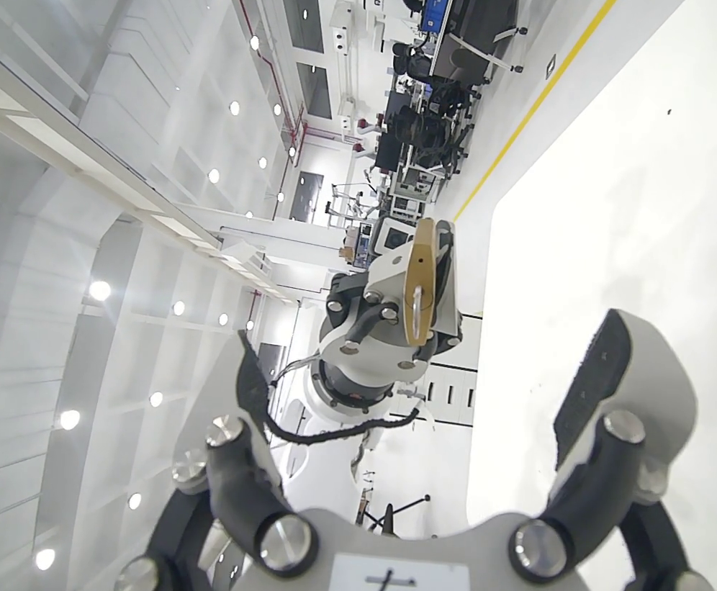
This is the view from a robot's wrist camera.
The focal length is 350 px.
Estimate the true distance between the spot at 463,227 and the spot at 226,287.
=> 388 cm.
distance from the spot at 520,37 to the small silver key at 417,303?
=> 377 cm.
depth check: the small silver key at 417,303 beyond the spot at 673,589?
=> Yes.
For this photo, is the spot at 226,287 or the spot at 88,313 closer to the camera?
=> The spot at 88,313.
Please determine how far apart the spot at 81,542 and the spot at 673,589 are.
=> 493 cm.
